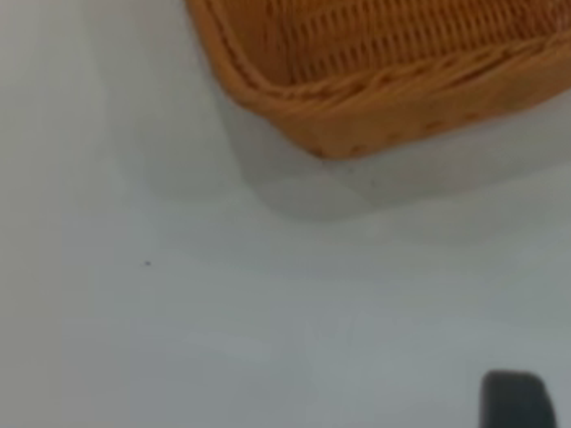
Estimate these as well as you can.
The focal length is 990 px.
the spot at (305, 101) ↔ the spot at (197, 173) distance (inches)	5
the spot at (523, 244) range from camera (inches)	18
nearer the camera, the spot at (194, 225) or the spot at (542, 65)	spot at (542, 65)
farther item, the spot at (7, 189) vs the spot at (305, 101)	spot at (7, 189)
range the spot at (56, 345) to the spot at (542, 65) (inches)	9
lens-to-spot at (197, 173) distance (inches)	19
